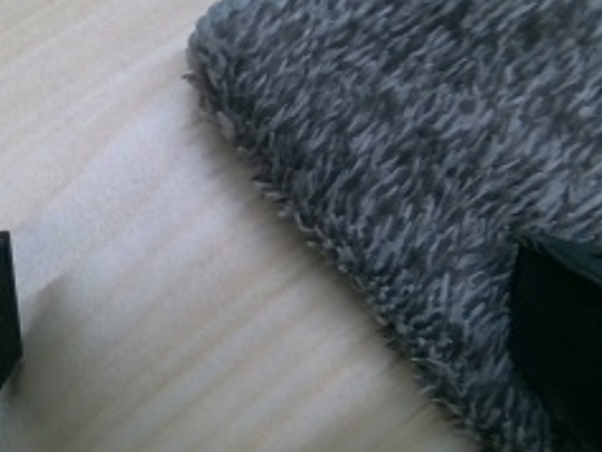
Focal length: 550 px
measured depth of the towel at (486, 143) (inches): 3.8
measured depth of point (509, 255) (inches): 3.7
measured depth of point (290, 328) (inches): 4.0
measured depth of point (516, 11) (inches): 4.1
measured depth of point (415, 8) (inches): 3.9
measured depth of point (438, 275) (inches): 3.6
